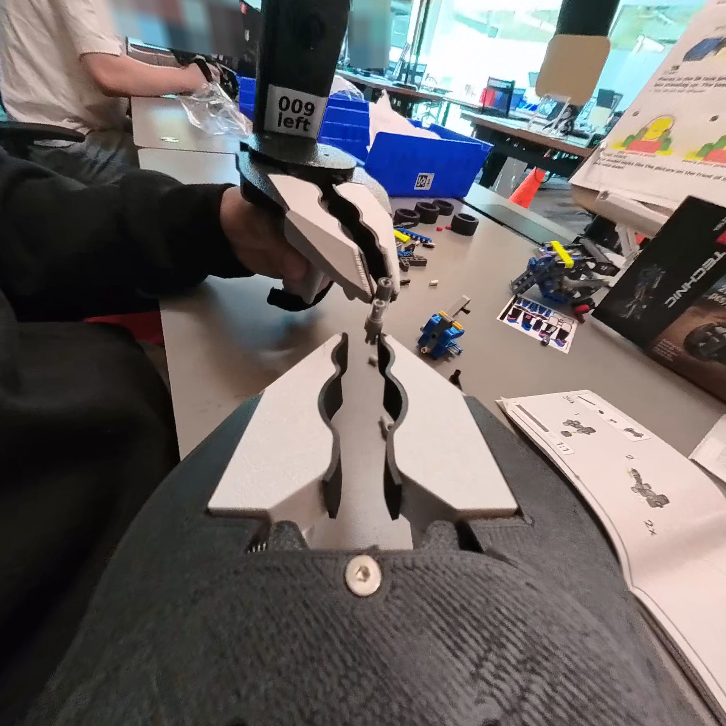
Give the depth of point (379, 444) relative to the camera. 20.5 centimetres.
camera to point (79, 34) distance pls 74.9 centimetres.
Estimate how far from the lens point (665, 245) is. 30.7 centimetres.
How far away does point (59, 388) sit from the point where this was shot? 15.5 centimetres.
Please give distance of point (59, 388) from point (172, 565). 15.9 centimetres.
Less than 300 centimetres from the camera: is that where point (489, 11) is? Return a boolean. False
